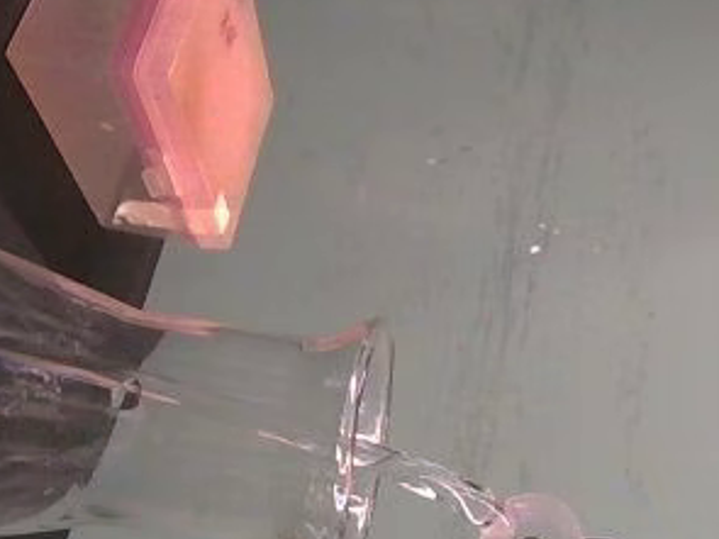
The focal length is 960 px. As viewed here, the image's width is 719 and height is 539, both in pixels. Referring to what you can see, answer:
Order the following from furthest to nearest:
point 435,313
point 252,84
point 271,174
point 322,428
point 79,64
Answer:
point 271,174 → point 435,313 → point 252,84 → point 79,64 → point 322,428

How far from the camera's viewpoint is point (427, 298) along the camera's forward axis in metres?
0.859

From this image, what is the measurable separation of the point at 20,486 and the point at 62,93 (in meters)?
0.206

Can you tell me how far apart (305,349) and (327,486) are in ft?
0.072

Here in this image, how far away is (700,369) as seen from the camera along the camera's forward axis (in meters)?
0.814

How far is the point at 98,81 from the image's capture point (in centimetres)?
32.6

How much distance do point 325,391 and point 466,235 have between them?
751 millimetres

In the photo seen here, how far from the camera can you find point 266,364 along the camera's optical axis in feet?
0.492

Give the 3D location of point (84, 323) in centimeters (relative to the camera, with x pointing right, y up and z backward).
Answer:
(-4.5, -0.9, -16.5)

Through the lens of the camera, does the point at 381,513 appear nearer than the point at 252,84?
No

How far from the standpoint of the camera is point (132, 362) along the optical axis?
6.26 inches

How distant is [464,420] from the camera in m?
0.808

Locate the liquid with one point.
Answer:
(447, 498)

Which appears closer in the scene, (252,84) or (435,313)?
(252,84)

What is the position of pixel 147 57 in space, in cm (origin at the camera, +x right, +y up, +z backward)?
(-6.8, 6.9, -31.8)

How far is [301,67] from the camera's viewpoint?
97.8 centimetres

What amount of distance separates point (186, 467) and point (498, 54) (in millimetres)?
874

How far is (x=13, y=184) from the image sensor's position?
0.344 meters
